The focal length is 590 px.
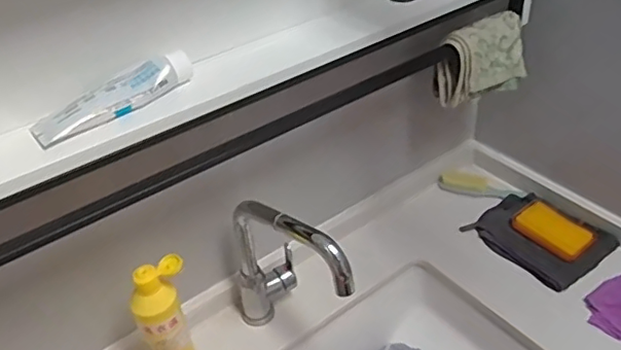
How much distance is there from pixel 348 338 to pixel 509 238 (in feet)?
0.990

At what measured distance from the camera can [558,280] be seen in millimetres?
881

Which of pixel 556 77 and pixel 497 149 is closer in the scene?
pixel 556 77

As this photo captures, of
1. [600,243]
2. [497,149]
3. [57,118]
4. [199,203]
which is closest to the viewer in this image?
[57,118]

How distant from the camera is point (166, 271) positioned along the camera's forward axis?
652 mm

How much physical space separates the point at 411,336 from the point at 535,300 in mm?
197

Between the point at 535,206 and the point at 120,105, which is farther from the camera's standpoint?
the point at 535,206

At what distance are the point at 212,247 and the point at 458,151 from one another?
1.649 ft

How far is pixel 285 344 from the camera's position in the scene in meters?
0.844

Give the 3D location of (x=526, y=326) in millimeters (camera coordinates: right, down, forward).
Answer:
(301, 211, 817)

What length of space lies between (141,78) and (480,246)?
60.5 cm

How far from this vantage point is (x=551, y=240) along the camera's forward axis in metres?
0.916

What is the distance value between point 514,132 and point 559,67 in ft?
0.518

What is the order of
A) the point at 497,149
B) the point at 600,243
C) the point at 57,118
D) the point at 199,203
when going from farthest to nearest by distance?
1. the point at 497,149
2. the point at 600,243
3. the point at 199,203
4. the point at 57,118

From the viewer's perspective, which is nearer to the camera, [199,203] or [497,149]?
[199,203]

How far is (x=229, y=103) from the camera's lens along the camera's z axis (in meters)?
0.609

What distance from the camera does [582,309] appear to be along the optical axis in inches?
33.00

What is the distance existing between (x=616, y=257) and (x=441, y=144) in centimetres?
35.0

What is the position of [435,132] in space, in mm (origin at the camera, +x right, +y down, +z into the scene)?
(232, -79, 1089)

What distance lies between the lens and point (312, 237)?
2.205 feet

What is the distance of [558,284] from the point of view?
87.9cm

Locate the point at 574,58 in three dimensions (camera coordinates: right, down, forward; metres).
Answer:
(0.397, -0.176, 0.884)

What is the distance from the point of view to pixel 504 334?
2.801 feet
